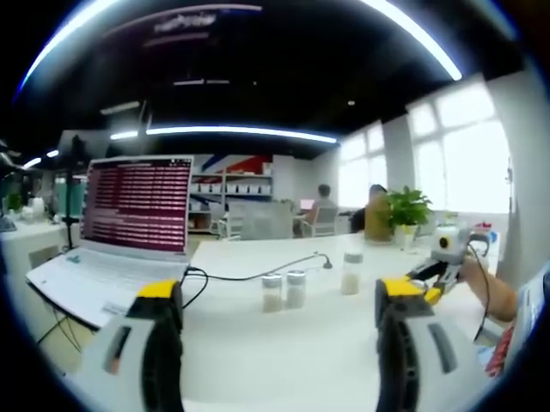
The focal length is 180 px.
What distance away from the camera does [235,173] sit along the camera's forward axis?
4.896 m

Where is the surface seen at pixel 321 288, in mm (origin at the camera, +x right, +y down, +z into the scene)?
(125, 255, 489)

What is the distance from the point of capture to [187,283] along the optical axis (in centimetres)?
46.8

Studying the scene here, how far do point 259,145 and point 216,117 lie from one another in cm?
196.2

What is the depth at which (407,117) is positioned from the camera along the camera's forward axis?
2190mm

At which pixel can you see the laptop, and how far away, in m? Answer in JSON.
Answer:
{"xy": [129, 232], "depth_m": 0.301}

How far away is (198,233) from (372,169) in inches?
176.81

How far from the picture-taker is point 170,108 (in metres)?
2.608

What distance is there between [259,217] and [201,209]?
3577mm

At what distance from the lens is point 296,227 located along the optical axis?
3.410 meters

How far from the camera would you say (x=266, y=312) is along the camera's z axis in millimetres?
369

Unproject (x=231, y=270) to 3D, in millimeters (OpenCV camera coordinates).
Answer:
(-181, 250, 625)

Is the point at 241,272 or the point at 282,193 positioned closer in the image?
the point at 241,272

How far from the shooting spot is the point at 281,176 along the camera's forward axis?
516.5 cm

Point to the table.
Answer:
(284, 360)

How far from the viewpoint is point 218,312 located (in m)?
0.345

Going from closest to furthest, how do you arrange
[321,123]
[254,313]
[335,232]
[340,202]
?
[254,313]
[335,232]
[321,123]
[340,202]

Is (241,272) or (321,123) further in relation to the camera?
(321,123)

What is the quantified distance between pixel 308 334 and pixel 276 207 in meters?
1.455

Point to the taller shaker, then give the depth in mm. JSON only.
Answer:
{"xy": [351, 273], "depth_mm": 439}
